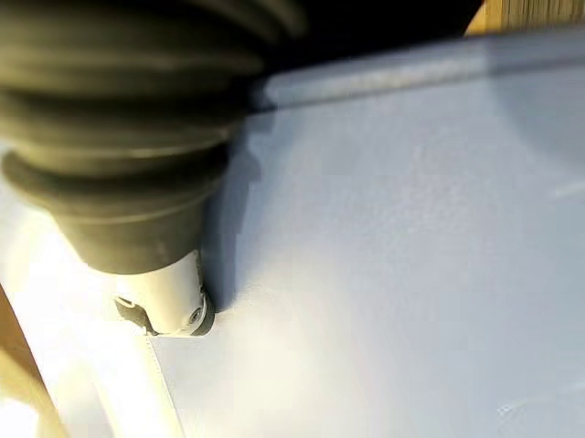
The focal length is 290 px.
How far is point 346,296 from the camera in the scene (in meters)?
0.091

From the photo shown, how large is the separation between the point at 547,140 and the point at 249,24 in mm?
68

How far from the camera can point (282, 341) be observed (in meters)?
0.110

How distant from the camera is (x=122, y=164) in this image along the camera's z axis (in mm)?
65

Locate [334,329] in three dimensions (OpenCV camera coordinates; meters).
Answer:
(0.019, 0.033, 0.098)

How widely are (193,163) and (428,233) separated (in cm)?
6.3

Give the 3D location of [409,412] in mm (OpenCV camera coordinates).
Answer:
(45, 62, 100)

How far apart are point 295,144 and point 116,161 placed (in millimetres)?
44

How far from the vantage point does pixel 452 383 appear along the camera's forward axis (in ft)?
0.294

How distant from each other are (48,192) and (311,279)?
0.241ft

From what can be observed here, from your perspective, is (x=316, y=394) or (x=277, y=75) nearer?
(x=277, y=75)

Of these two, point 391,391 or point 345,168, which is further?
point 391,391

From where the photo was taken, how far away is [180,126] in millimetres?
63

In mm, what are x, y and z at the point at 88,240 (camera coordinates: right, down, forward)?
(-53, 2, 80)

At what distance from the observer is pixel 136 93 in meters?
0.057

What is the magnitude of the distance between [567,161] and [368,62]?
4.8cm

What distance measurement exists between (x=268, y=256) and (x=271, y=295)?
0.052ft

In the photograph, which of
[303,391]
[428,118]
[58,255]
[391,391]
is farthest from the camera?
[58,255]

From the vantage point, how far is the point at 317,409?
12.0cm

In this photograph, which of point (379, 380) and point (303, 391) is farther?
point (303, 391)

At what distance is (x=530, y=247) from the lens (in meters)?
0.069

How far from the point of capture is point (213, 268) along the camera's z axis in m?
0.107

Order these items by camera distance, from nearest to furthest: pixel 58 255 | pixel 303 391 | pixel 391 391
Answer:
pixel 391 391 → pixel 303 391 → pixel 58 255
